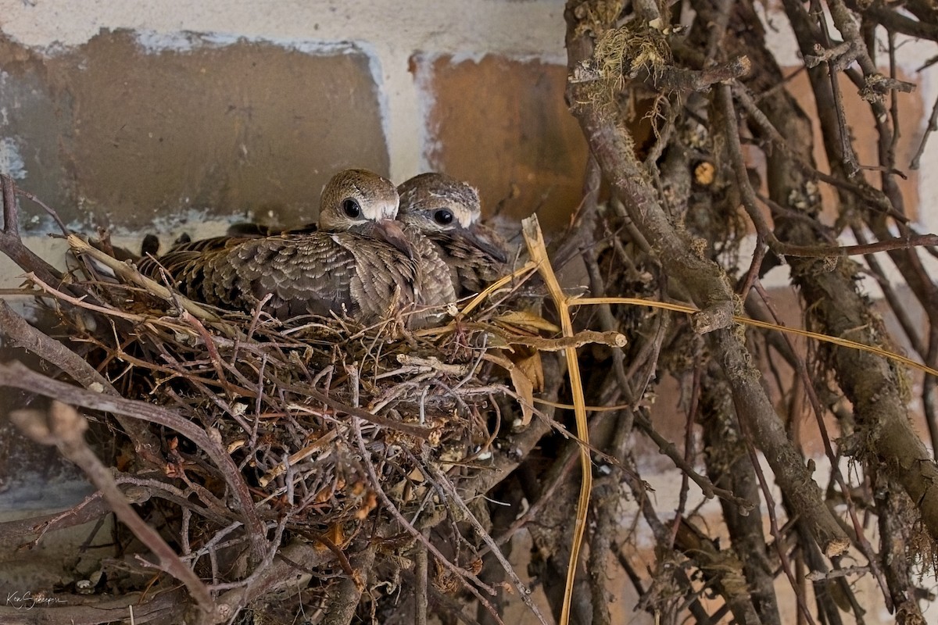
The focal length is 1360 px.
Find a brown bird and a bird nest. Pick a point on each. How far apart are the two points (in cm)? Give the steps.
Brown bird: pixel (313, 259), depth ≈ 69.2 cm
Bird nest: pixel (301, 415), depth ≈ 63.0 cm
Gap across the image ≈ 7.5 cm
Depth gap = 69.2 - 63.0 = 6.2 cm
Total distance = √(gap across the image² + depth gap²) = √(7.5² + 6.2²) = 9.7 cm
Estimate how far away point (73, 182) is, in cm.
74.7
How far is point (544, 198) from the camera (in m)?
0.871
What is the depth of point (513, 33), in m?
0.865
